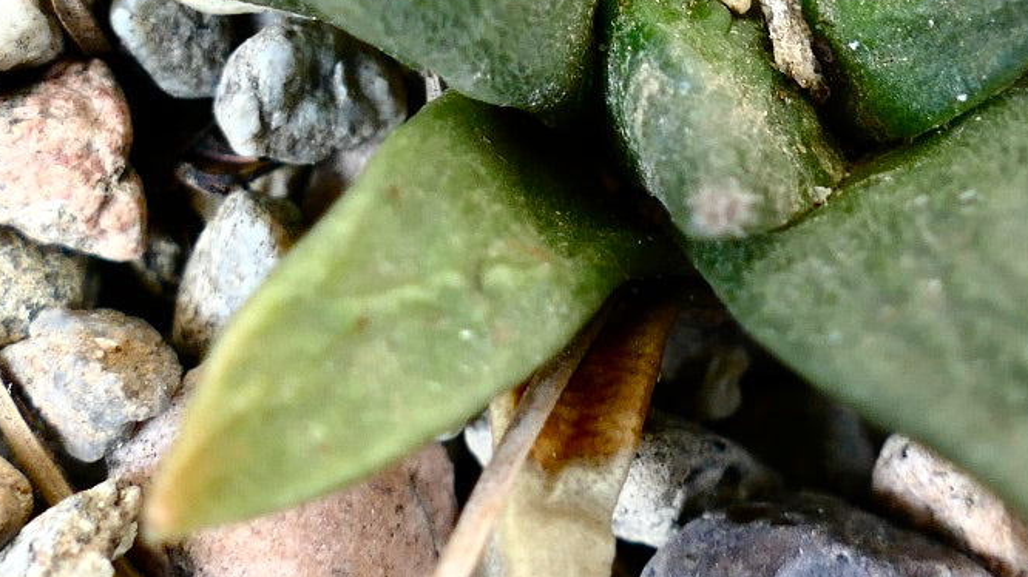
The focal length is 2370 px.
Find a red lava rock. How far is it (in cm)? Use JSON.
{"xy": [318, 556], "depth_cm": 8.1}
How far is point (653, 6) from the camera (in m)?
0.075
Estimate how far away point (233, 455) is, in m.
0.065
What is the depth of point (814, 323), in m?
0.069
